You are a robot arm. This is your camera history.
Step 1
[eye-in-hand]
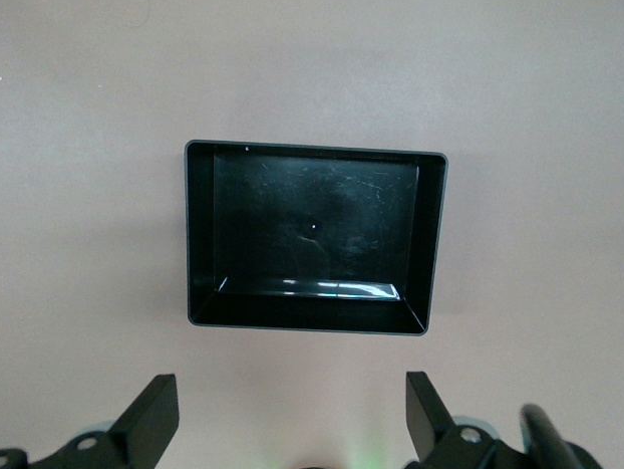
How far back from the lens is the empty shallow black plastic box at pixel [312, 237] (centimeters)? 59.1 centimetres
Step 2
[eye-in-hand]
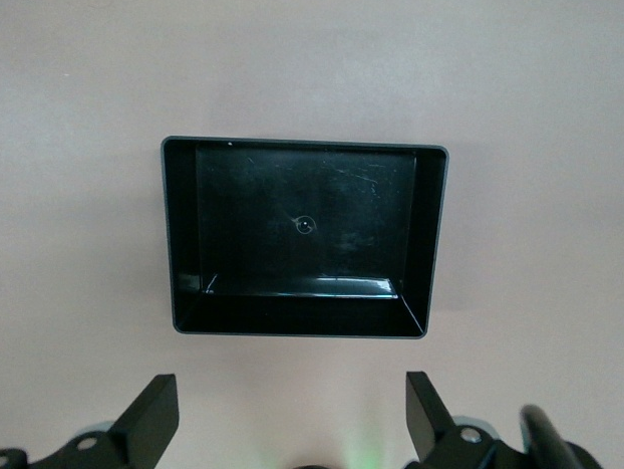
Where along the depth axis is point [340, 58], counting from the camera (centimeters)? 49.5 centimetres
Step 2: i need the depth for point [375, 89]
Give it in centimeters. 50.4 centimetres
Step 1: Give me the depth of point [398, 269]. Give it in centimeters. 59.9 centimetres
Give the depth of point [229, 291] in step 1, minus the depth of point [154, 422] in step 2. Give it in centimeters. 48.2 centimetres
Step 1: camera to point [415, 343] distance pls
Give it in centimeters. 62.4 centimetres
